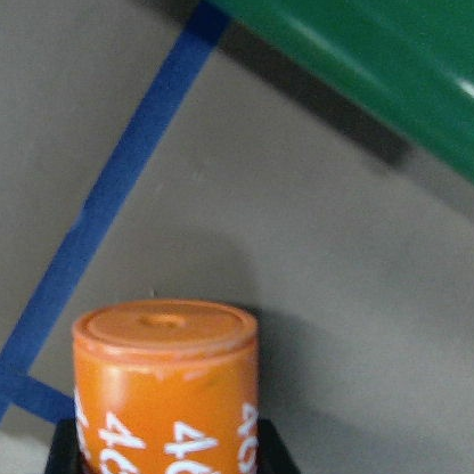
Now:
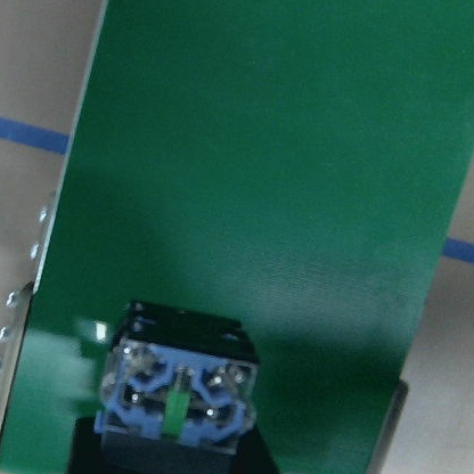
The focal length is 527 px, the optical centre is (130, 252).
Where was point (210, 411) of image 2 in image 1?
moved
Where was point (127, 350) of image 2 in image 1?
moved
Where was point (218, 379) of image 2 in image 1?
moved
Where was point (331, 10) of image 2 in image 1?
out of view
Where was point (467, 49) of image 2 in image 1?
out of view
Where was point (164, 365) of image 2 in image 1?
moved
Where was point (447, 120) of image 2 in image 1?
out of view
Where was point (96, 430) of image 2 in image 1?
on the gripper
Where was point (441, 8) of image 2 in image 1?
out of view
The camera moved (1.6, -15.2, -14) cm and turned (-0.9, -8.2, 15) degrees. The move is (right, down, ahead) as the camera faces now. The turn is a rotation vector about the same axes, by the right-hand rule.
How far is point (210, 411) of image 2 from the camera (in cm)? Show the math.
In image 1: it moved, so can't triangulate
Estimated depth ≈ 13.0 cm
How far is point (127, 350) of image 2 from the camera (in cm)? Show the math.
In image 1: it moved, so can't triangulate
Estimated depth ≈ 12.9 cm
